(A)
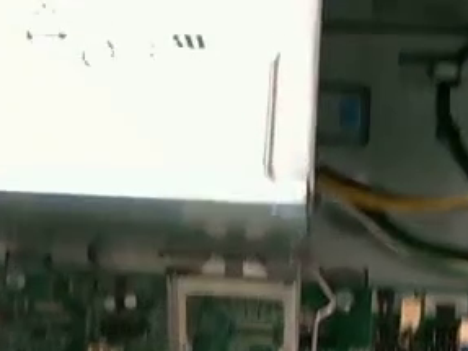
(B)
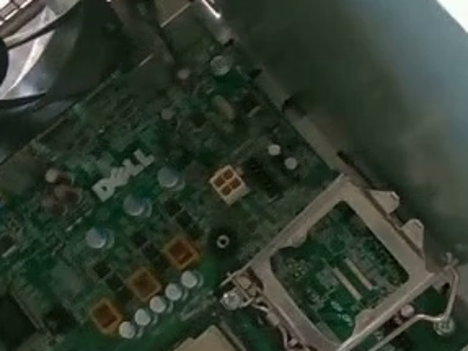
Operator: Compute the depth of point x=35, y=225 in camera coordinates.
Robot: 25.9 centimetres
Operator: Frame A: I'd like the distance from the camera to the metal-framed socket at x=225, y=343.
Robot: 25.0 centimetres
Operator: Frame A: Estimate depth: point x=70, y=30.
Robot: 12.7 centimetres
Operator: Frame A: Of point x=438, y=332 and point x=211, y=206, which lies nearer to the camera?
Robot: point x=211, y=206
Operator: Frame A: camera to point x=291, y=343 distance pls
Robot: 22.9 centimetres
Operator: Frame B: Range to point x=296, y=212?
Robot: 24.8 centimetres
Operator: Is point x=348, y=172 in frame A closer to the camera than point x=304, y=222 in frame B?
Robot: no
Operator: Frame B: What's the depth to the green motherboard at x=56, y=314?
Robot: 24.9 centimetres
